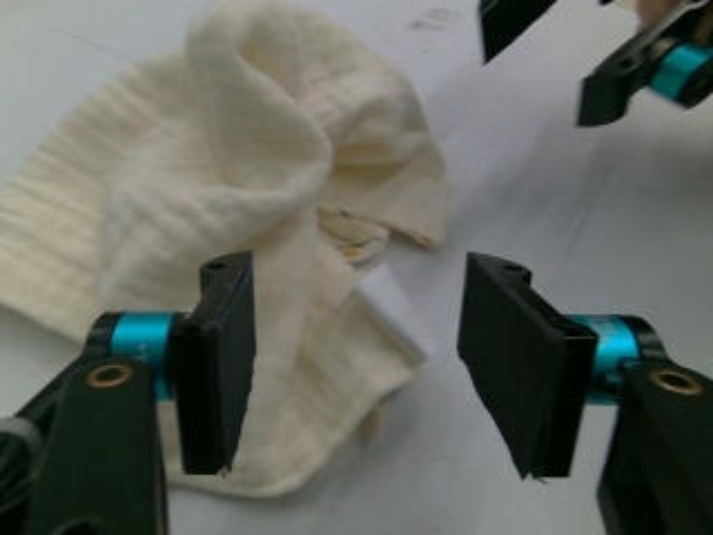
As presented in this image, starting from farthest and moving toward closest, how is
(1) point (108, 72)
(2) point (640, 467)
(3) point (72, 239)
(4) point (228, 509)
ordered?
(1) point (108, 72) → (3) point (72, 239) → (4) point (228, 509) → (2) point (640, 467)

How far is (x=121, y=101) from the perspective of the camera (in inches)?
6.57

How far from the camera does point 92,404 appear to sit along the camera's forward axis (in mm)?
59

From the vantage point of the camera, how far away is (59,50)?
26.7cm

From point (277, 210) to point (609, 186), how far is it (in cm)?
19.3

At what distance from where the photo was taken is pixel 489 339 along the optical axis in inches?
3.76

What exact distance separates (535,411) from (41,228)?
162 mm

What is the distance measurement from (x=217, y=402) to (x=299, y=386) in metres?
0.083

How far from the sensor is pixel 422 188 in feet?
0.716

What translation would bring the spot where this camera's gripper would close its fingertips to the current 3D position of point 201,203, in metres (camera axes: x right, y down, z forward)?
(-0.043, -0.026, 0.021)

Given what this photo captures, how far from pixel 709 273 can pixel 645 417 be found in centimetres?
20.0

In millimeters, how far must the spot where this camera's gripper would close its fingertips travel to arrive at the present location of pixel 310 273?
44

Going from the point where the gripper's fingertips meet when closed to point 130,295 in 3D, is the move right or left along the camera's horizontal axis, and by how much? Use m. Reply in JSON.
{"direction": "left", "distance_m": 0.062}

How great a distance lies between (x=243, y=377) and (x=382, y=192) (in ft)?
0.445

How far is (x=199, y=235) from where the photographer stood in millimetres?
132

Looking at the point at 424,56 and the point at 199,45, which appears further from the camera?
the point at 424,56

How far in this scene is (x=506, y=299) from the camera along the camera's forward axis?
8.9 cm

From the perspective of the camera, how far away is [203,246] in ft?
0.428

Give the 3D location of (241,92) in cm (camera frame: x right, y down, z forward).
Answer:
(-3.4, -5.1, 13.9)

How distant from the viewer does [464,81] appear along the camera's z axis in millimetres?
305

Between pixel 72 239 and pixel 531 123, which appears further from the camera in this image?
pixel 531 123

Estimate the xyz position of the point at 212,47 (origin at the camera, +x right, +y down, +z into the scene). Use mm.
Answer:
(-41, -62, 133)

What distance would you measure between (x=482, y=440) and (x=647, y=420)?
0.101m

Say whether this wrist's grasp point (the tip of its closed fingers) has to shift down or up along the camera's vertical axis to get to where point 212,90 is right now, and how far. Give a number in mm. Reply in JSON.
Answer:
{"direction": "up", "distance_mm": 60}

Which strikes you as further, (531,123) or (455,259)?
(531,123)

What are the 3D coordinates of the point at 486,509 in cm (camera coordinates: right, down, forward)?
(3.8, 7.1, 14.5)

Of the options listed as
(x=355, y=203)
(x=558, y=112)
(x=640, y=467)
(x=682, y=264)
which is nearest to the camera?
(x=640, y=467)
